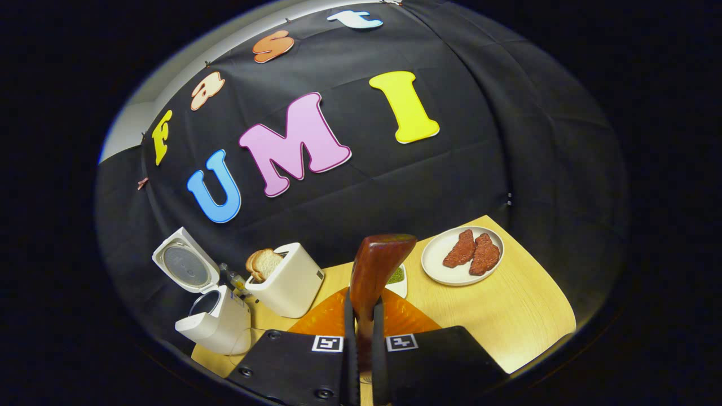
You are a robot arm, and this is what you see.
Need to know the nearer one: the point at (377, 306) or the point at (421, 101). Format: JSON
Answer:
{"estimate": "point at (377, 306)"}
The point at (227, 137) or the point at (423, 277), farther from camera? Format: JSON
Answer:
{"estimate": "point at (227, 137)"}
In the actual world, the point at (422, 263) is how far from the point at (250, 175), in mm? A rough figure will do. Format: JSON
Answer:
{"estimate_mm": 661}
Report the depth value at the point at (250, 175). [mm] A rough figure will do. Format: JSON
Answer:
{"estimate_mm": 581}
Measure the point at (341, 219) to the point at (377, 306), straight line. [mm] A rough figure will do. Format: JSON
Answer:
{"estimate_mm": 542}
